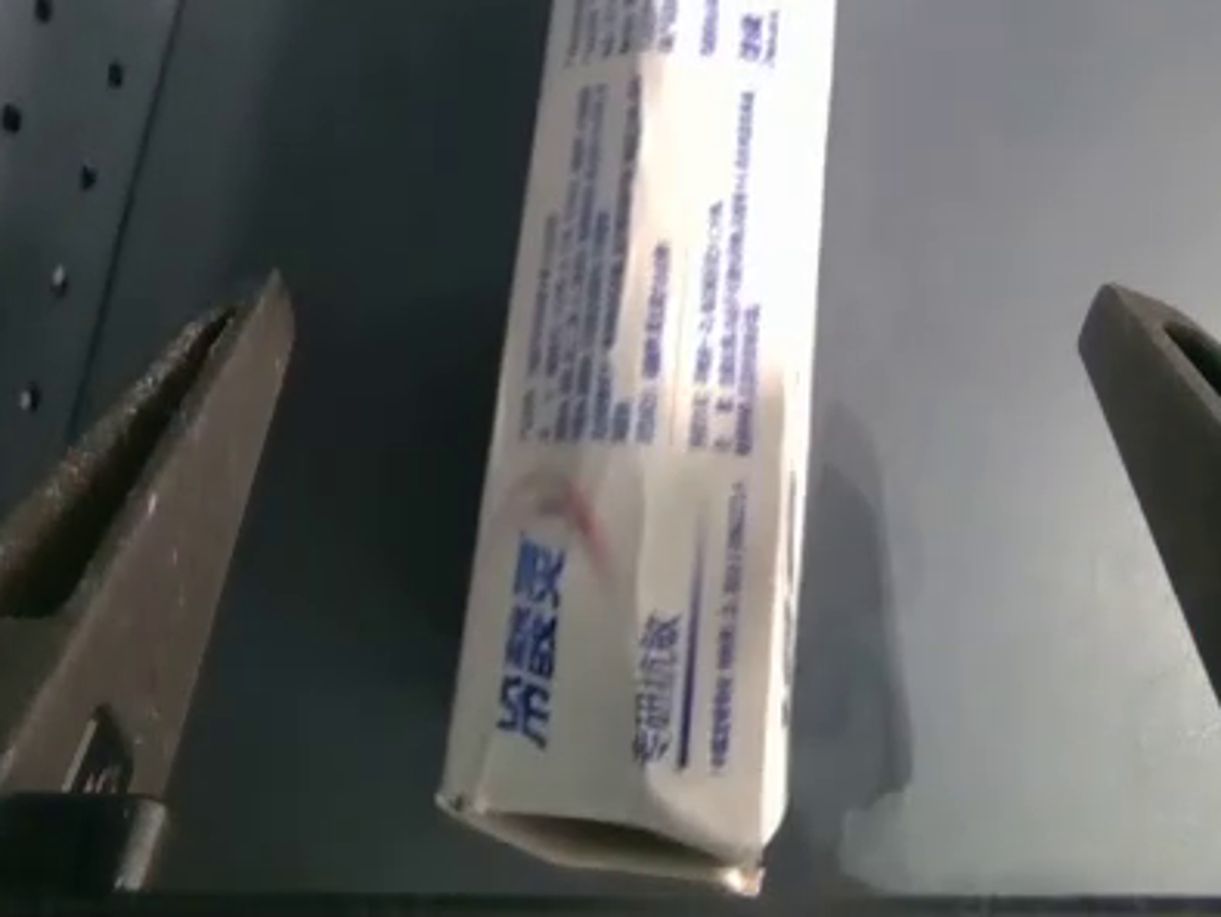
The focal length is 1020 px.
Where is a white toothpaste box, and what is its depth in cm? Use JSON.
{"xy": [624, 673], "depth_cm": 12.2}
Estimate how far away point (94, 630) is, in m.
0.077
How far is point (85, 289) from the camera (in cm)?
21.1
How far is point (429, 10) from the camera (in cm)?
22.8
